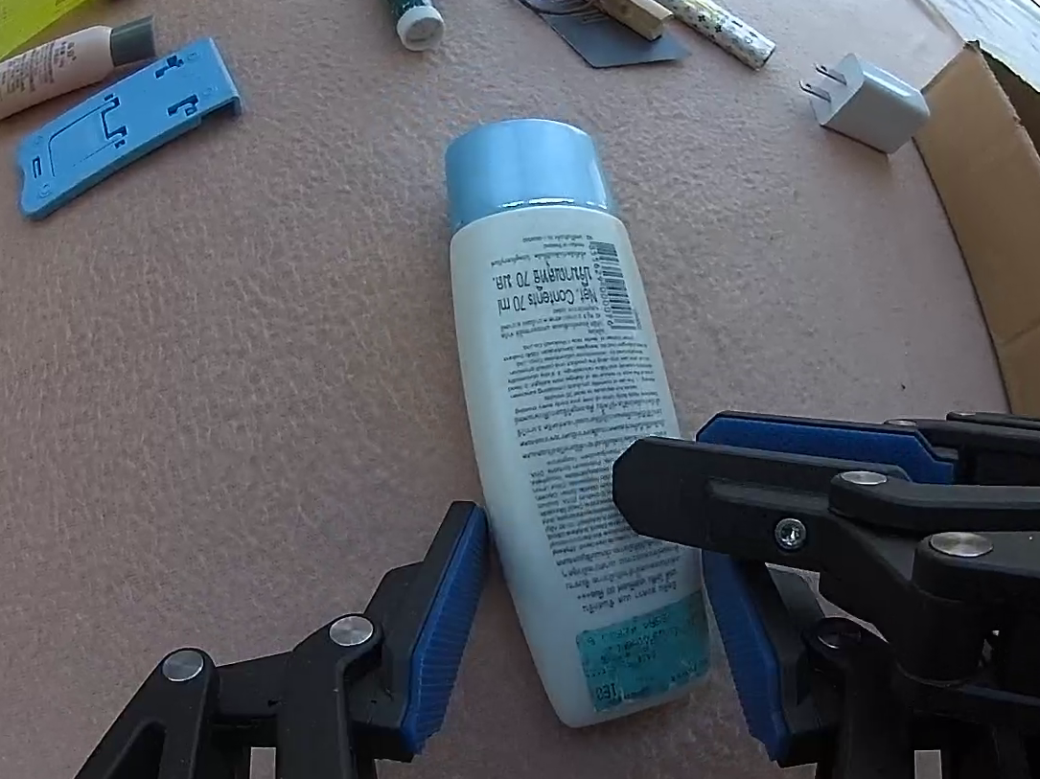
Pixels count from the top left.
Input: How wide is the white bottle at x=568, y=436 where the fingers would close on it? Round it.
Output: To grasp the white bottle at x=568, y=436, the gripper must open about 5cm.
Input: how far between the pink mat at x=112, y=379 and the white bottle at x=568, y=436
Round it.
Output: A straight line from the pink mat at x=112, y=379 to the white bottle at x=568, y=436 would be 11cm long.
